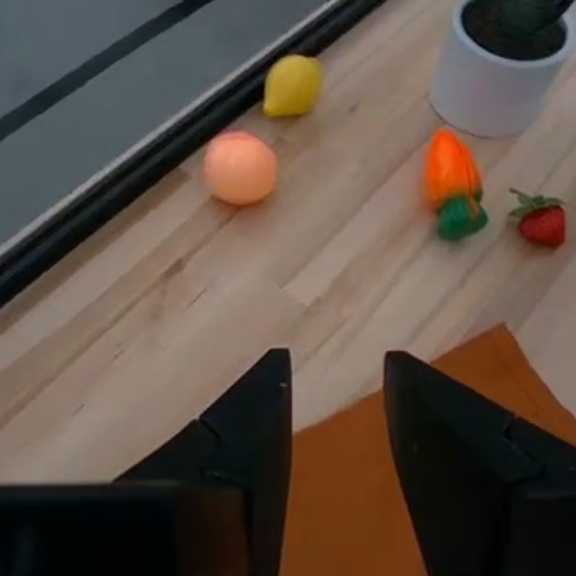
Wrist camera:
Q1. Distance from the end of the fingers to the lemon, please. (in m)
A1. Approximately 0.369 m.

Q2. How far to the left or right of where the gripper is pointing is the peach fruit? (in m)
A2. Left by 0.047 m.

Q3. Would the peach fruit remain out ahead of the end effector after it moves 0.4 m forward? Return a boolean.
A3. False

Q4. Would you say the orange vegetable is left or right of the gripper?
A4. Right.

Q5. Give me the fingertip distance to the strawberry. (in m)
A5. Approximately 0.334 m.

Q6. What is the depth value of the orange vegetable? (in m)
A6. Approximately 0.394 m.

